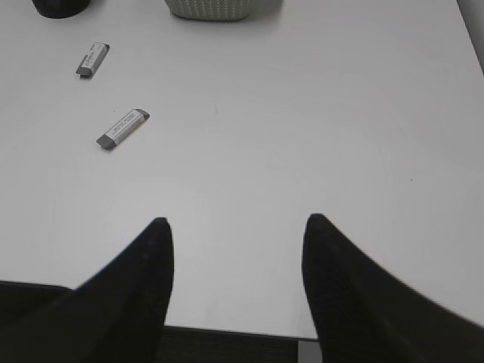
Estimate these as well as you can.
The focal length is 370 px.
(1) In this wrist-camera shot, is the eraser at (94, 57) to the right or the left of the pen holder at (212, 10)?
Solution: Left.
(2) Which way in the image should the gripper move, vertically, to close in on the pen holder at (212, 10)? Reply with up or down.
Solution: Up.
